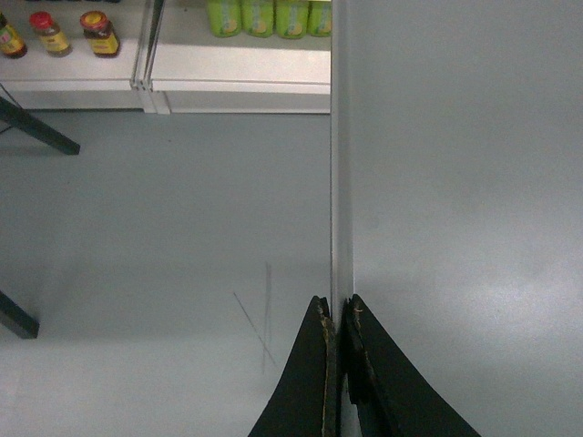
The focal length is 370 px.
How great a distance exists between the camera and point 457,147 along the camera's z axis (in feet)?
0.40

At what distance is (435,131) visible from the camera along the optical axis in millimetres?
126

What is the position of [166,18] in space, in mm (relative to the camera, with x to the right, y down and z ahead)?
(-405, -627, 1102)

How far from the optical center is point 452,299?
10.3 cm

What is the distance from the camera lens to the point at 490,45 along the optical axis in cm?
14.0

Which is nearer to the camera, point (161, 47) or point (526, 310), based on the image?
point (526, 310)

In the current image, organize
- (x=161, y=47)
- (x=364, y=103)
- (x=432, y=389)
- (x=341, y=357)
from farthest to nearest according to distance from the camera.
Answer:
1. (x=161, y=47)
2. (x=364, y=103)
3. (x=341, y=357)
4. (x=432, y=389)

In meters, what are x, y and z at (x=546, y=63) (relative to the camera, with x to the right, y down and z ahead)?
(0.094, -0.063, 0.141)

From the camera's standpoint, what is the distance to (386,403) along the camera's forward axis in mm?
66

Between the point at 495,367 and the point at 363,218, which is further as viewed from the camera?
the point at 363,218

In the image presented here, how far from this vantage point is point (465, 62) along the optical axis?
0.441 ft

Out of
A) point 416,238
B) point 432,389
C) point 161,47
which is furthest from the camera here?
point 161,47

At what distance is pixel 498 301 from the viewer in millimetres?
104

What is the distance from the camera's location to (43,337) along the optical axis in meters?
0.88

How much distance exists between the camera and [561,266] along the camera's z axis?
0.12 meters

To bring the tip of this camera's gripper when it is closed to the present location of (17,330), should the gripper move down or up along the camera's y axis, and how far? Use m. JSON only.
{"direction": "down", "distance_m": 0.216}

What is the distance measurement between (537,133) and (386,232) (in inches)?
2.63

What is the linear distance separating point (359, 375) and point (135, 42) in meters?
1.22

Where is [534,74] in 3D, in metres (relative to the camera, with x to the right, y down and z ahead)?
(0.088, -0.057, 0.138)

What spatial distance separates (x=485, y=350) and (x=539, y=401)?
0.02 metres

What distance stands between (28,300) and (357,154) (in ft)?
3.48

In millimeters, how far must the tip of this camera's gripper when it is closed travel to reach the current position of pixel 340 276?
12

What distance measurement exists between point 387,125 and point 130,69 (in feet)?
3.53

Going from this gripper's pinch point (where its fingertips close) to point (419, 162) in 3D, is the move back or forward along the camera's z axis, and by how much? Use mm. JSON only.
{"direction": "forward", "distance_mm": 25}

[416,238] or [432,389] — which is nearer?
[432,389]

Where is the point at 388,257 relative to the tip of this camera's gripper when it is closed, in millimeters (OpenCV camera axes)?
(18, -13, 12)

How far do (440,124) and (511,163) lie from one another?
2.6 cm
